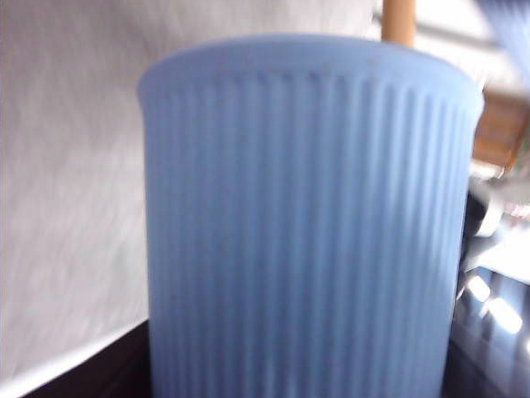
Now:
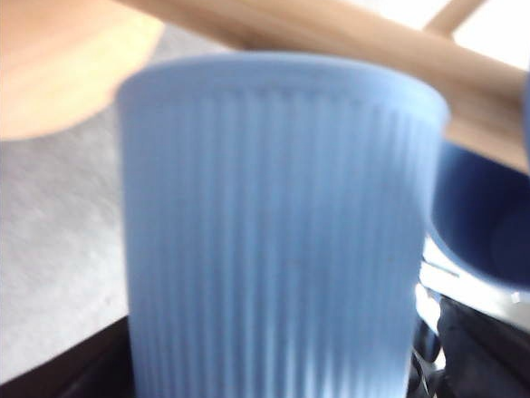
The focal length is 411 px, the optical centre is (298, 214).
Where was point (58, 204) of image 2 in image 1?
[109, 60]
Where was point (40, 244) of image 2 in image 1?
[96, 99]
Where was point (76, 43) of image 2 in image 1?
out of view
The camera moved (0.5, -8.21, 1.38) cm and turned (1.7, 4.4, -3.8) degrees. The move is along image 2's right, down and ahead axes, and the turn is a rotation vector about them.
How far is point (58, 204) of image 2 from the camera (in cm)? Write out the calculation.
In image 1: (109, 60)
Lens distortion: small
With the camera's turn undone = (109, 60) rotated by (-1.7, -4.4, 3.8) degrees = (82, 55)
Shift in y = 55 - 204 = -149 px
Pixels from centre = 55 - 214 = -159 px
Depth = (focal length * move down - pixels from centre * move ahead) / shift = (411 * (-8.21) - (-159) * 1.38) / (-149) = (-3374.31 - (-219.42)) / (-149) = -3154.89 / (-149) = 21.2 cm
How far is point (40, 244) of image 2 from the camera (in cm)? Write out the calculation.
In image 1: (96, 99)
Lens distortion: small
With the camera's turn undone = (96, 99) rotated by (-1.7, -4.4, 3.8) degrees = (65, 93)
Shift in y = 93 - 244 = -151 px
Pixels from centre = 93 - 214 = -121 px
Depth = (focal length * move down - pixels from centre * move ahead) / shift = (411 * (-8.21) - (-121) * 1.38) / (-151) = (-3374.31 - (-166.98)) / (-151) = -3207.33 / (-151) = 21.2 cm
